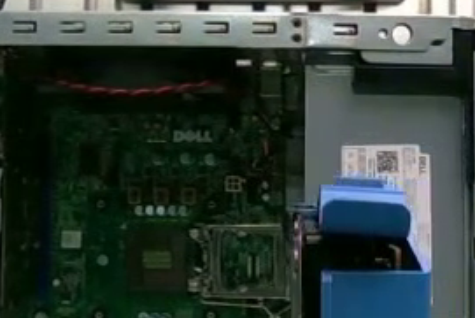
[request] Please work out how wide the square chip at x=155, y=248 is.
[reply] ~4.0 cm
